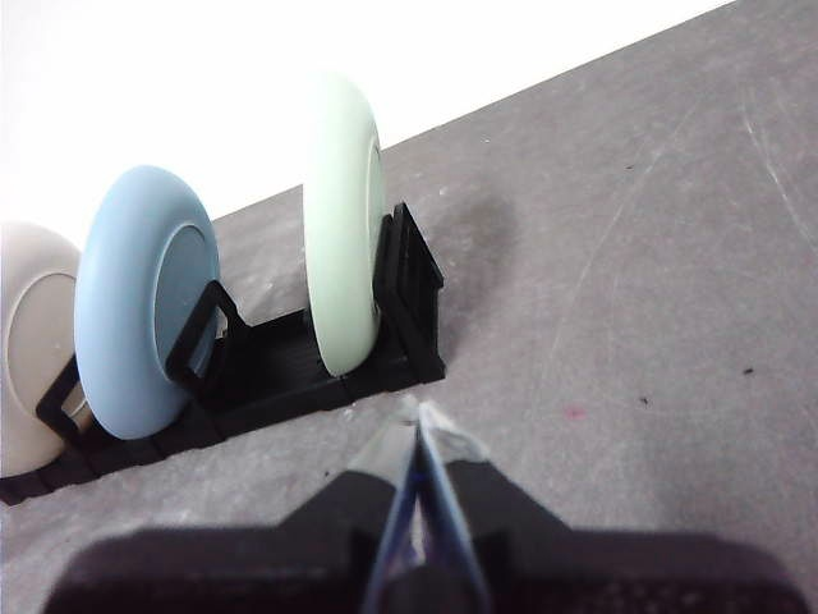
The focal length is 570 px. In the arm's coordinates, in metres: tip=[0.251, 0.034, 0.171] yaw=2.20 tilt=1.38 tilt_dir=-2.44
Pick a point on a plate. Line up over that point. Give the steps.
Plate: pixel (148, 262)
Where the gripper would land: below the picture
Error right in the picture ≈ -0.188 m
Error up in the picture ≈ 0.223 m
Picture right, in the arm's axes = (cos(yaw), sin(yaw)) = (cos(2.20), sin(2.20)) = (-0.589, 0.808)
Picture up, in the arm's axes = (-sin(yaw), cos(yaw)) = (-0.808, -0.589)
Move = error right · picture right + error up · picture up = -0.188 · (-0.589, 0.808) + 0.223 · (-0.808, -0.589) = (-0.069, -0.283) m
Goal = tip + move = (0.251, 0.034) + (-0.069, -0.283) = (0.182, -0.249) m
Distance to move = √((-0.069)² + (-0.283)²) = 0.291 m
Lined up to begin with (within 0.02 m)? 0.291 ≥ 0.02, so no
